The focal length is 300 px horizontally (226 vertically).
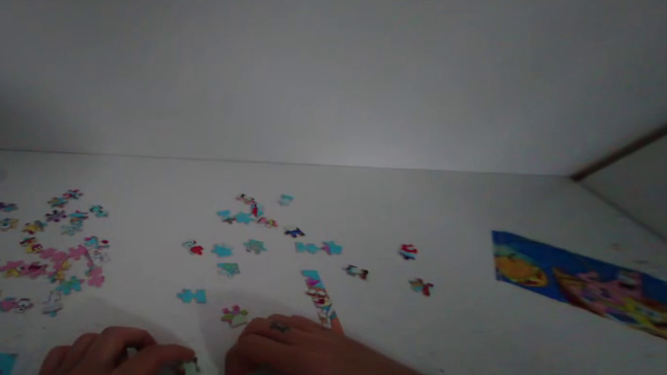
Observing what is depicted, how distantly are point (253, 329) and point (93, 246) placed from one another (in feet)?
0.60

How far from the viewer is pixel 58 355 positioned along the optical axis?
126 millimetres

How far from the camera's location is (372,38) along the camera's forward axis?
1.541ft

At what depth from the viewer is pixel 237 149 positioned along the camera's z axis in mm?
401

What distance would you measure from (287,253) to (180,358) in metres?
0.17

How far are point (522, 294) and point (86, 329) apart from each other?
16.27 inches

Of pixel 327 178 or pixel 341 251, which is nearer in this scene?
pixel 341 251

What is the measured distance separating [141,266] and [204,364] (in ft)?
0.40

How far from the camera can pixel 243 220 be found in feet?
1.08

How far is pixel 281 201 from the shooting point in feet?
1.25

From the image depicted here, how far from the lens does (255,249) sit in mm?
301

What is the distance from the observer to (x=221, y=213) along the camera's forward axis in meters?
0.33

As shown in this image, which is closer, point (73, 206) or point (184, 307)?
point (184, 307)

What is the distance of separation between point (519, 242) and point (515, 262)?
0.04 meters

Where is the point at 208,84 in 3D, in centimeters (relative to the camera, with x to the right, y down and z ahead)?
(-15.4, -18.1, 38.7)

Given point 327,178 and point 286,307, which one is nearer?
point 286,307

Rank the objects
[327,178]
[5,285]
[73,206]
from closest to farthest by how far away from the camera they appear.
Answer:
[5,285] → [73,206] → [327,178]

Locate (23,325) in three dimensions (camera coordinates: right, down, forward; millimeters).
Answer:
(-223, 140, 141)

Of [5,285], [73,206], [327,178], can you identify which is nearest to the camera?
[5,285]

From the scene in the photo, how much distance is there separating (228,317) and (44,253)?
19.3 centimetres

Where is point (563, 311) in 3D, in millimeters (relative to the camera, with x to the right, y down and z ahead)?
(199, 160, 380)

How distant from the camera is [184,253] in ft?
0.85

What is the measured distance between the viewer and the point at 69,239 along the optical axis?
0.22m
